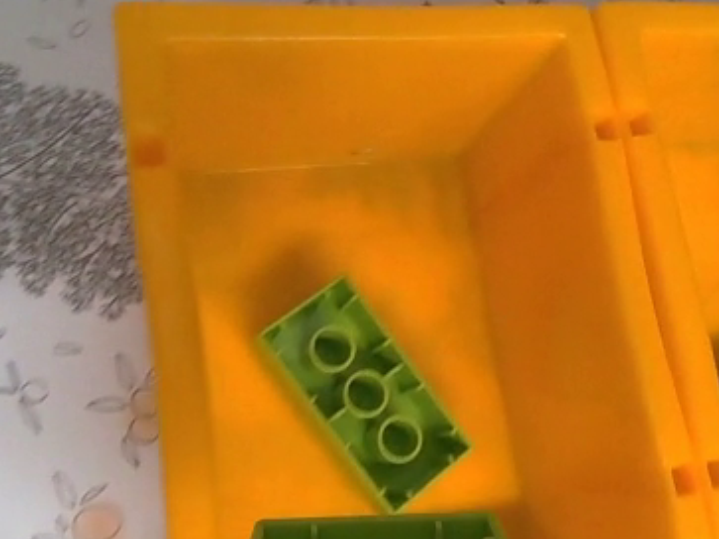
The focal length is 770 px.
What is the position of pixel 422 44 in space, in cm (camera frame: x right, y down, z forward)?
(1.6, -5.6, 19.6)

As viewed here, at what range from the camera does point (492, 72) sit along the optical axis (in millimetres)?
214

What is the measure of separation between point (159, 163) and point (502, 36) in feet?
0.302

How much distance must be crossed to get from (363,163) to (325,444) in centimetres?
9.3

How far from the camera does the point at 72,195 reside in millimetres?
237

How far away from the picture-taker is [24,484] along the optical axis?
0.212 m

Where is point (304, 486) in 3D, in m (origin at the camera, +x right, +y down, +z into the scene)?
(-0.017, 0.065, 0.227)

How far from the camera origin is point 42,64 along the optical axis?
0.245m

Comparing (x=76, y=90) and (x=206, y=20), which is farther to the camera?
(x=76, y=90)

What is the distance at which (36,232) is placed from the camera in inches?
9.11

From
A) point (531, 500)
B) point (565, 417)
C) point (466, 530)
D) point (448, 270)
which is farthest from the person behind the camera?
point (448, 270)

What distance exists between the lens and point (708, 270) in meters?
0.284

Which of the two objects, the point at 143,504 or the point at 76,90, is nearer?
the point at 143,504

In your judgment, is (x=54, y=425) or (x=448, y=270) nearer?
(x=54, y=425)

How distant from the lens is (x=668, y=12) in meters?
0.211

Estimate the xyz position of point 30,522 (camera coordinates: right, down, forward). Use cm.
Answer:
(-9.1, 7.0, 21.0)

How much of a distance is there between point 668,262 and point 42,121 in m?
0.186

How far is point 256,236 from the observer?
24.4 centimetres

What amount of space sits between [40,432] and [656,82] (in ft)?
0.689

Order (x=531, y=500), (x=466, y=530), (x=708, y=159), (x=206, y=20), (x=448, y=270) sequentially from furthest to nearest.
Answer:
(x=708, y=159) → (x=448, y=270) → (x=531, y=500) → (x=206, y=20) → (x=466, y=530)

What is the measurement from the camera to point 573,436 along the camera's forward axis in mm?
211

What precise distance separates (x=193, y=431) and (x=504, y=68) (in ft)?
0.416

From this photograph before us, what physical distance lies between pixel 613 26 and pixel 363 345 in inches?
4.31
